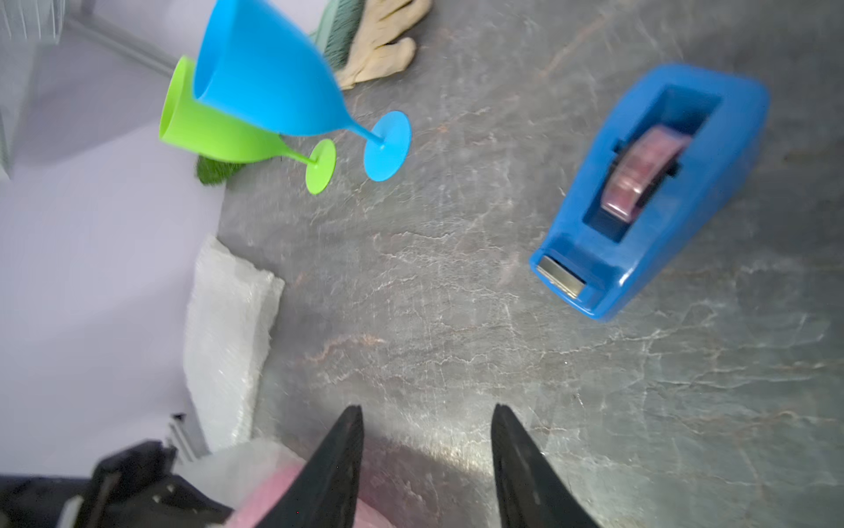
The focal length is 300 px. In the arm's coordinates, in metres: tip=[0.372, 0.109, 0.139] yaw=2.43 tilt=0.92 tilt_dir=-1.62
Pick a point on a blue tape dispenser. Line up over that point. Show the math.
Blue tape dispenser: pixel (654, 192)
Where the gripper would land: (550, 376)
Error right in the image ≈ 0.067 m
Error up in the image ≈ 0.085 m
Image right, in the arm's axes = (cos(yaw), sin(yaw)) = (cos(2.43), sin(2.43)) = (-0.757, 0.653)
Image up, in the arm's axes = (-sin(yaw), cos(yaw)) = (-0.653, -0.757)
Move = error right × image right + error up × image up = 0.067 × (-0.757, 0.653) + 0.085 × (-0.653, -0.757) = (-0.106, -0.021) m
New position = tip + move = (0.372, 0.109) + (-0.106, -0.021) = (0.266, 0.088) m
Distance to move = √((-0.106)² + (-0.021)²) = 0.108 m
Already lined up (within 0.02 m)? 0.108 ≥ 0.02, so no
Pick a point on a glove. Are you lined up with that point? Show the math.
Glove: pixel (383, 49)
Where the gripper would land: (550, 376)
Error right in the image ≈ -0.158 m
Error up in the image ≈ 0.324 m
Image right, in the arm's axes = (cos(yaw), sin(yaw)) = (cos(2.43), sin(2.43)) = (-0.757, 0.653)
Image up, in the arm's axes = (-sin(yaw), cos(yaw)) = (-0.653, -0.757)
Move = error right × image right + error up × image up = -0.158 × (-0.757, 0.653) + 0.324 × (-0.653, -0.757) = (-0.092, -0.348) m
New position = tip + move = (0.372, 0.109) + (-0.092, -0.348) = (0.280, -0.239) m
Distance to move = √((-0.092)² + (-0.348)²) = 0.360 m
Lined up (within 0.02 m)? 0.360 ≥ 0.02, so no
